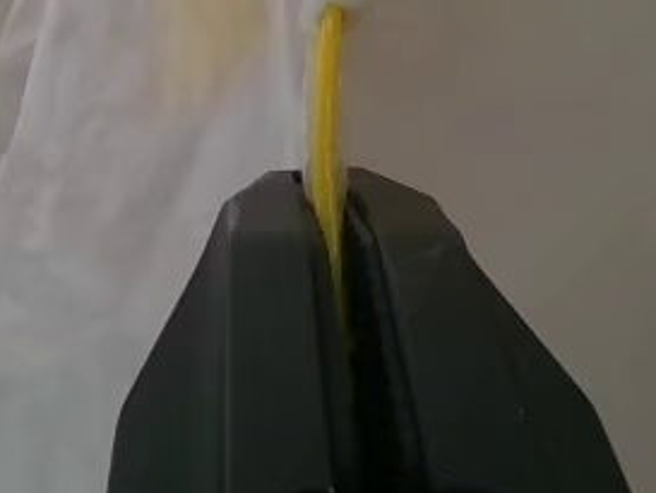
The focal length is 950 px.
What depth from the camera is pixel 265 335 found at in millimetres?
69

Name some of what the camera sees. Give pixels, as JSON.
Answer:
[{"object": "clear bag", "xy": [152, 92]}]

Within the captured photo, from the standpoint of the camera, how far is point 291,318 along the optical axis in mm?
70

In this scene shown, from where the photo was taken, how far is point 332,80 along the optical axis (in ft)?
0.31

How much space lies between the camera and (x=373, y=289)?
7.5 cm

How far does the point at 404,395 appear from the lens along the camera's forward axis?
0.07m

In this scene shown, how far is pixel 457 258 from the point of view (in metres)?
0.08

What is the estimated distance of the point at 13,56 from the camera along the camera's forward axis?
0.28 metres

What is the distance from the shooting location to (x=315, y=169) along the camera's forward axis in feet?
0.29
